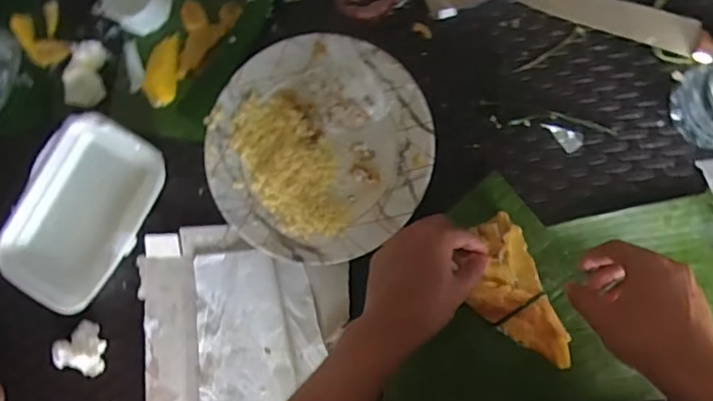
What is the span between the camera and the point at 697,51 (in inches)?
20.42

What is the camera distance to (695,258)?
1.699 ft

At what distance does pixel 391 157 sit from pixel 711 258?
0.304m

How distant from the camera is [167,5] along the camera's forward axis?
1.906ft

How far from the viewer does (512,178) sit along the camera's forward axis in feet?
1.792

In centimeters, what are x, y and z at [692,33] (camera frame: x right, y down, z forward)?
(30.7, -15.2, 52.0)

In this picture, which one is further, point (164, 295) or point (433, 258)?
point (164, 295)

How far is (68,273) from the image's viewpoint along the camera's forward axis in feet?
1.867

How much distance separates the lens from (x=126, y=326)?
57.1cm

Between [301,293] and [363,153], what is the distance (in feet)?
0.490

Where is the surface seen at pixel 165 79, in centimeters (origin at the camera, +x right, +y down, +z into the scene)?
(-19.6, -12.4, 58.4)

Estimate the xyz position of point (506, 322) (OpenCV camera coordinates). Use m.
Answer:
(0.138, 0.112, 0.524)

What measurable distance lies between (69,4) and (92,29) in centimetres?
3.7

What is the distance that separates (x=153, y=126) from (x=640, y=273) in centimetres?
46.7

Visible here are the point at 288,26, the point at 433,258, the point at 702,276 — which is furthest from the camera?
the point at 288,26

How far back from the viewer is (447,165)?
56.1cm

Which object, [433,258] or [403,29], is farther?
[403,29]

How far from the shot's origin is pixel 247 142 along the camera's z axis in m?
0.563

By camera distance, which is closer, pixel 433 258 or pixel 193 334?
pixel 433 258

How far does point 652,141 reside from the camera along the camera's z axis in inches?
21.04

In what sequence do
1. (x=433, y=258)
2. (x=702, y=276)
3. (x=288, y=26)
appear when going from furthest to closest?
(x=288, y=26) > (x=702, y=276) > (x=433, y=258)

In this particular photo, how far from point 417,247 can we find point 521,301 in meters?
0.139

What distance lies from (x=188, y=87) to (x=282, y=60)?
4.10 inches
